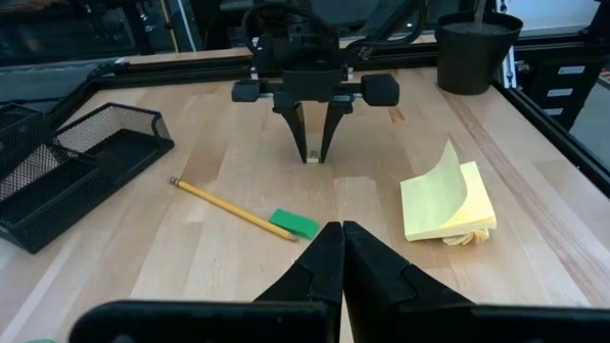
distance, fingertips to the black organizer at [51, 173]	42.0 centimetres.
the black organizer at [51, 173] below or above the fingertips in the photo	Above.
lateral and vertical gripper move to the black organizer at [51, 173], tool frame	Left: 31.6 centimetres, down: 6.8 centimetres.
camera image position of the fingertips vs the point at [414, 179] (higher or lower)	Lower.
